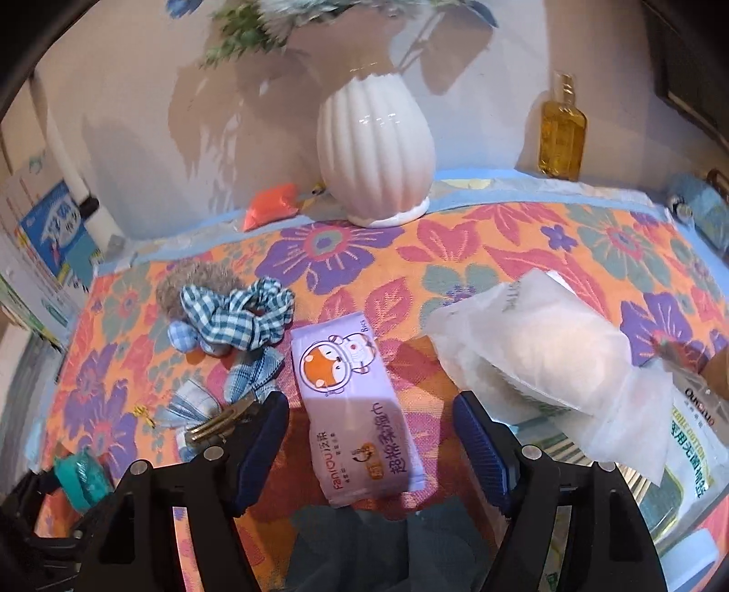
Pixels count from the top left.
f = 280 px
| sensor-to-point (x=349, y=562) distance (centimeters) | 7.7 |
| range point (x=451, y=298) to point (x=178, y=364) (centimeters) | 18.8 |
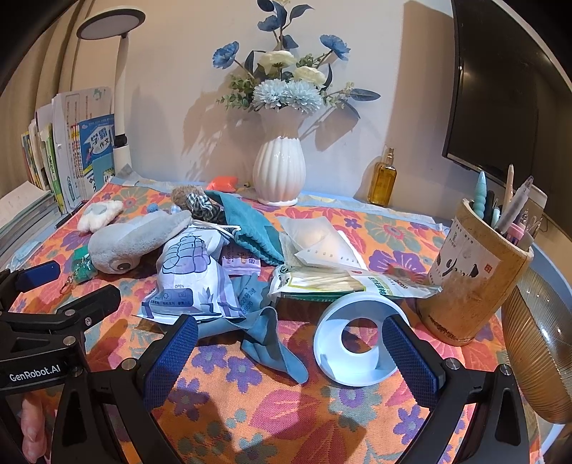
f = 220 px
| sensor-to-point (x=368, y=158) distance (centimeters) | 42.6 |
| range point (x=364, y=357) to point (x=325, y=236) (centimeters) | 12.3 |
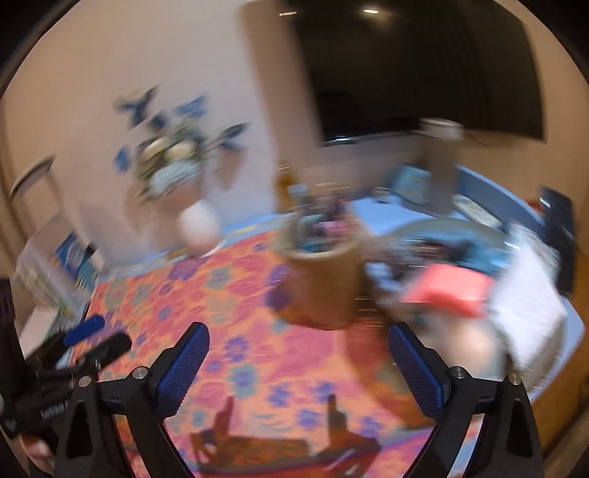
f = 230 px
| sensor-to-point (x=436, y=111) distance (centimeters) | 35.6 |
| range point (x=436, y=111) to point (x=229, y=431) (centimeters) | 67.7 |
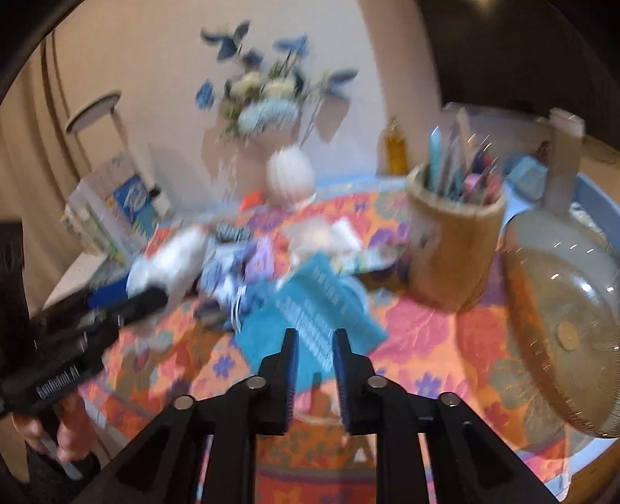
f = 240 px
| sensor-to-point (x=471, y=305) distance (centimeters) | 20.9 |
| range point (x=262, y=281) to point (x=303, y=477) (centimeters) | 23.2 |
